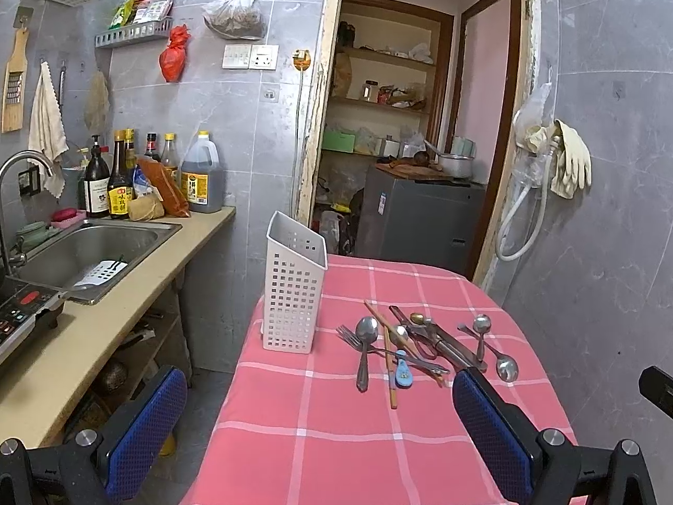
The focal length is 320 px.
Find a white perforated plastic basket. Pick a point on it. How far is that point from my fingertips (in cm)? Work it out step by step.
Where the fingertips would meet: at (319, 361), depth ≈ 13.1 cm
White perforated plastic basket: at (297, 258), depth ≈ 37.8 cm
Forward = object depth - fingertip depth = 37.8 - 13.1 = 24.7 cm
Right of the fingertips ≈ -2.6 cm
Down from the fingertips ≈ -5.7 cm
Total distance = sqrt(forward^2 + right^2 + down^2) = sqrt(24.7^2 + (-2.6)^2 + (-5.7)^2) = 25.5 cm
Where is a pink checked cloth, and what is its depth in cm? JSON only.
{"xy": [320, 487], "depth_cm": 24.4}
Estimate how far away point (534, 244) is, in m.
0.971
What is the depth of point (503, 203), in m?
1.007
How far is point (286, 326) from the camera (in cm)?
42.7
